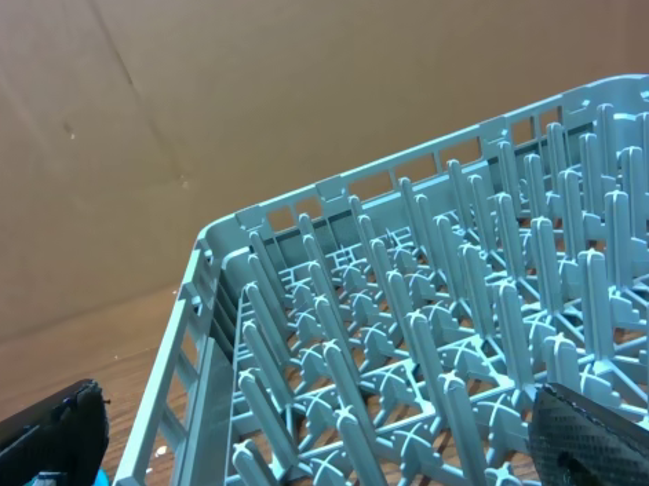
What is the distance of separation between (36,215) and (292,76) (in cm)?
39.3

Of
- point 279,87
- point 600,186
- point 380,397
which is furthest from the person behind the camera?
point 279,87

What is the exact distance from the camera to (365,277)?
46.1cm

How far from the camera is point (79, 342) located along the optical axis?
1.929ft

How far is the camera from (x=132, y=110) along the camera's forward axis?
55.1 centimetres

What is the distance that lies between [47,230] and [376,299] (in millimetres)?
471

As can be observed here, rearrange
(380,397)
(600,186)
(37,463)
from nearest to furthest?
(37,463) < (380,397) < (600,186)

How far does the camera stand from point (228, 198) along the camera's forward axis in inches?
23.98

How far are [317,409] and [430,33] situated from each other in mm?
456

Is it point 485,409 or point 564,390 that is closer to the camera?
point 564,390

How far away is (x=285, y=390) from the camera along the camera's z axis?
0.331 m

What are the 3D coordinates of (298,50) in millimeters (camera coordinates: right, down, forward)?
(-32, -233, 537)

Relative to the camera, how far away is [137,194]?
1.956ft

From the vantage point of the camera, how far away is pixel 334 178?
48.8cm

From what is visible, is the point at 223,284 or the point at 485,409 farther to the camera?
the point at 223,284

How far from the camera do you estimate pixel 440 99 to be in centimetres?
57.5

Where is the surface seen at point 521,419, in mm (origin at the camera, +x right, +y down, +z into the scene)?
(113, 101, 257)

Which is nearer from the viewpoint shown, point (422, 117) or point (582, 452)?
point (582, 452)

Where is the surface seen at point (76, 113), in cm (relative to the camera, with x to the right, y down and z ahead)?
(-30.8, -16.1, 54.7)

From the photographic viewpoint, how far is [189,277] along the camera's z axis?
387 mm

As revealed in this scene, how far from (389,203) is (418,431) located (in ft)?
0.876

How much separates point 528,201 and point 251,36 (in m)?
0.366

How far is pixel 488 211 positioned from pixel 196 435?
1.040 ft
